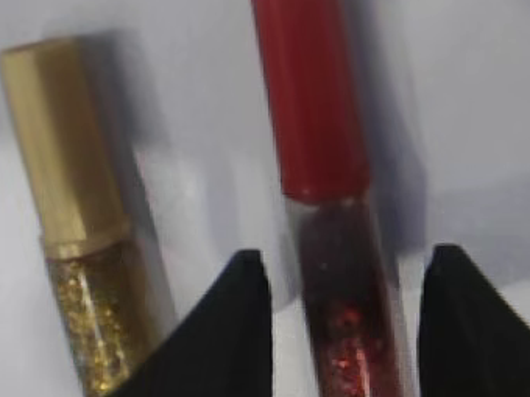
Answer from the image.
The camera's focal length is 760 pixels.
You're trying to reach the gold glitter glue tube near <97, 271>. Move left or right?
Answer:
Left
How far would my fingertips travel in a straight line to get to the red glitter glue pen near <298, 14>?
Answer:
Roughly 1.6 in
